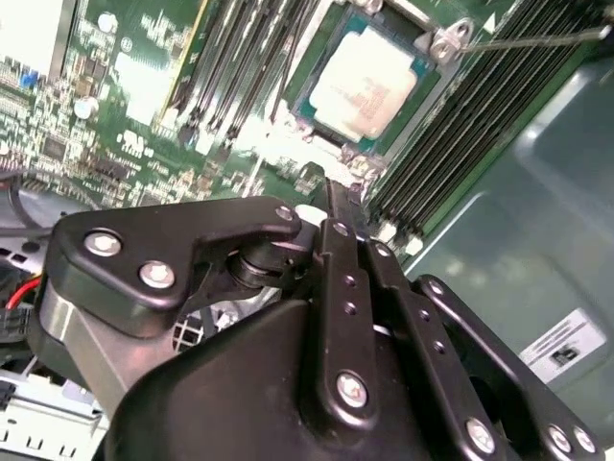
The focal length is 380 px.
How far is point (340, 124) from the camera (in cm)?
19.8
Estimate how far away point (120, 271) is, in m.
0.07
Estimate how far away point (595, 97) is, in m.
0.18
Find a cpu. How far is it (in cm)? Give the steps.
Location: (366, 81)
Endpoints: (328, 62), (399, 110)
Apparent size = sqrt((399 - 328)^2 + (110 - 62)^2) = 86 px
Actual size ≈ 4.3 cm
Distance = focal length * actual size / apparent size = 380 * 4.3 / 86 = 19.0 cm
